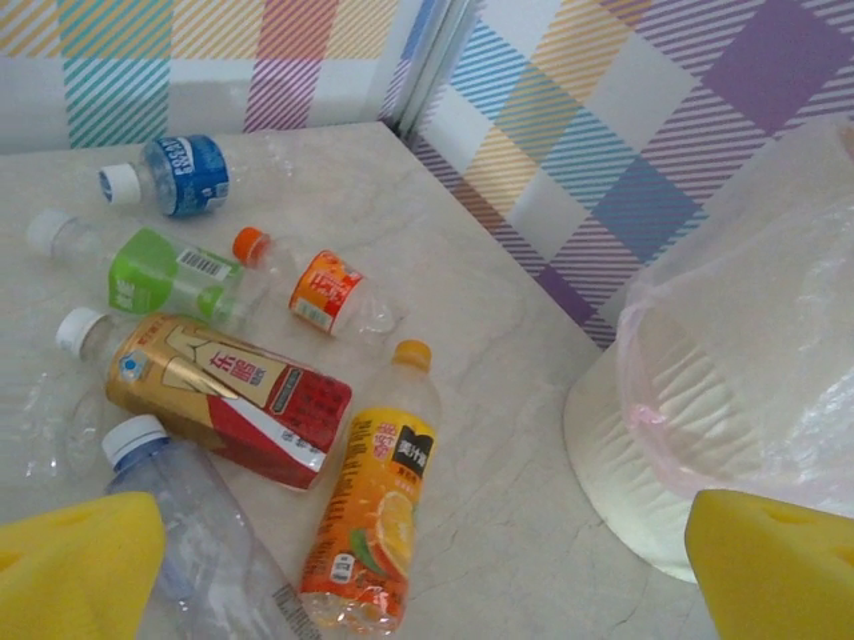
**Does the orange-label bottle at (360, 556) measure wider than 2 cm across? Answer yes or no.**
yes

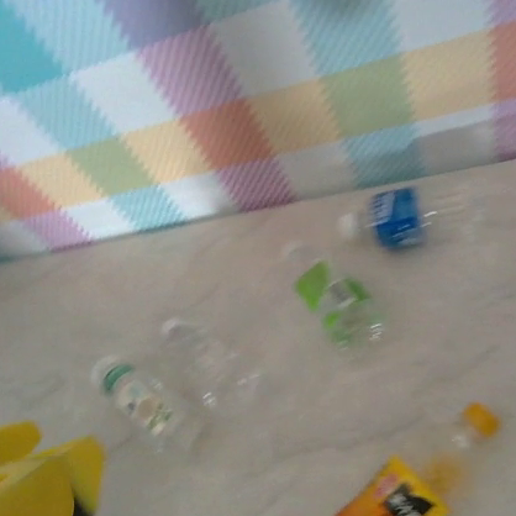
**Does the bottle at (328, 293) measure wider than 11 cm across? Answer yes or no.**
no

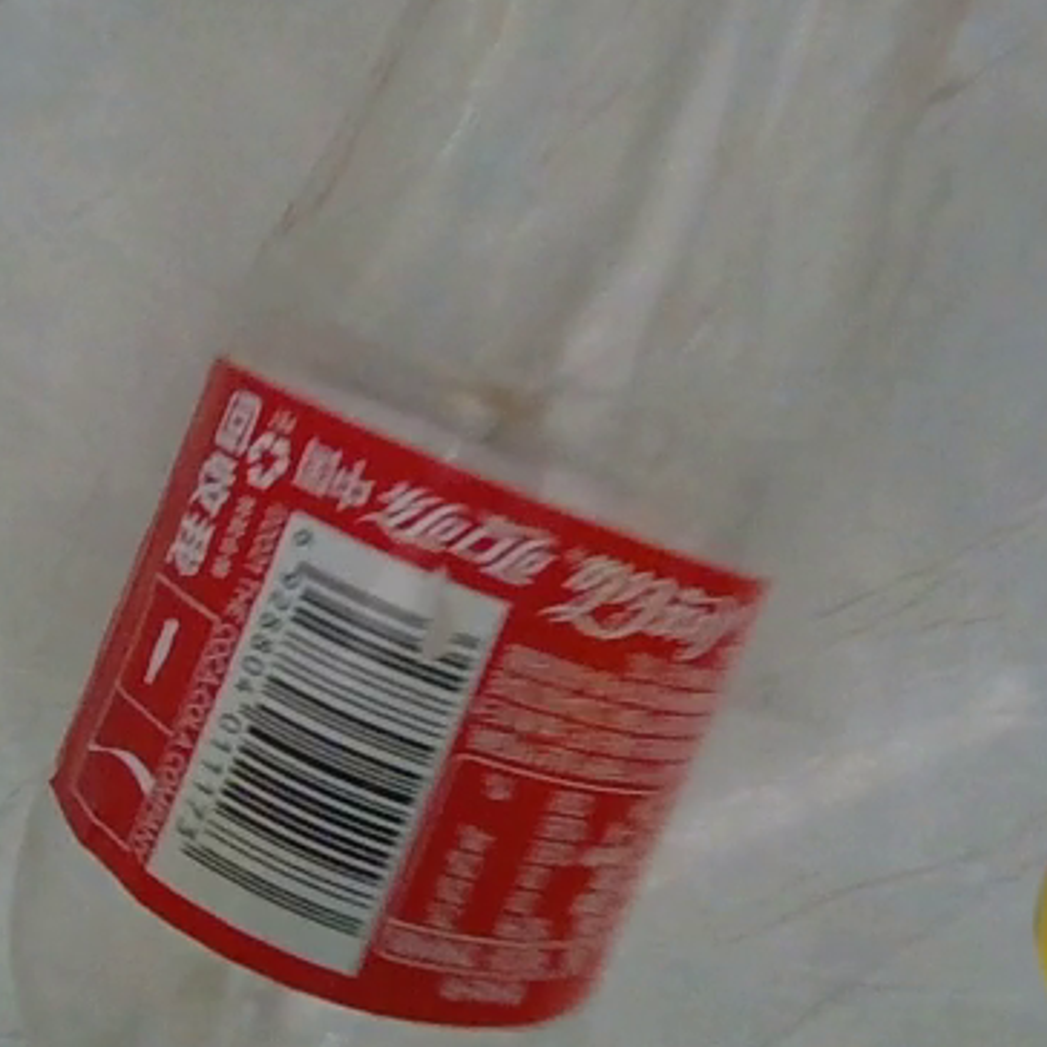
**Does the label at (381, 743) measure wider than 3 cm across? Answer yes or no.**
yes

